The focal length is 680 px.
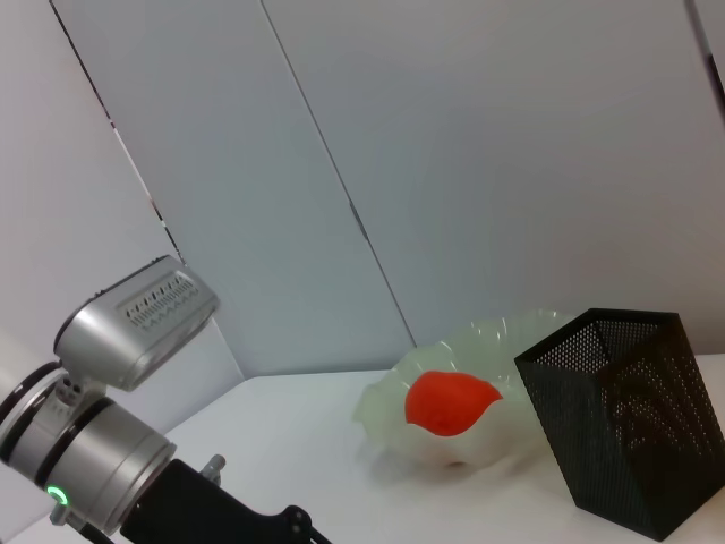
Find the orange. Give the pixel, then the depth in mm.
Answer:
[449, 402], 555 mm

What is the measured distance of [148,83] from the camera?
0.941 metres

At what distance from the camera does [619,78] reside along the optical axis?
1.779 ft

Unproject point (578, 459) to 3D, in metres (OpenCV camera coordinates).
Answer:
(0.127, 0.113, 0.420)

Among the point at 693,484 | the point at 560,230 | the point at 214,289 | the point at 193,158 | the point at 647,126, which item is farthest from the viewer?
the point at 214,289

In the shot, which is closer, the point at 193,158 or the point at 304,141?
the point at 304,141

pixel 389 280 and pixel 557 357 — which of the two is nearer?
pixel 557 357

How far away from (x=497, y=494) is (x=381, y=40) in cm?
42.9

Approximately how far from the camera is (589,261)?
2.070 feet

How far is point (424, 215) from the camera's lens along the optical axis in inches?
28.86

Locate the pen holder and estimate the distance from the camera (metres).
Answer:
(617, 419), 0.378 metres

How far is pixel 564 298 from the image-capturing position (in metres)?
0.667

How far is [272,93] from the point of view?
2.617ft

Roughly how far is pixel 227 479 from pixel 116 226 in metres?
0.465

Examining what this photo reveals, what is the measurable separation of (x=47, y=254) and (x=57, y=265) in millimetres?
20

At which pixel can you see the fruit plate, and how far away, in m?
(500, 340), 0.677 m

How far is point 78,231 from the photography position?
989 millimetres

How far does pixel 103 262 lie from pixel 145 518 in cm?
74.7

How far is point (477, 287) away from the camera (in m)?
0.730

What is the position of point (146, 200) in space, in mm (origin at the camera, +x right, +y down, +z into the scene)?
(-346, -114, 1067)
